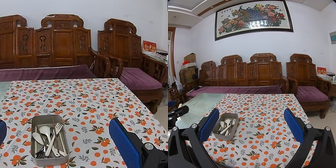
how far away is the fork @ 56,130 from the camera in this shot
I need it in meters. No need to be exact. Just the number. Answer: 0.5
Quick one: depth of point 100,34? I need it in meters. No need to be exact. Just the number. Answer: 1.6
What's the depth of point 102,63 in this frame? I need it in meters. No need to be exact. Just the number. Answer: 1.2
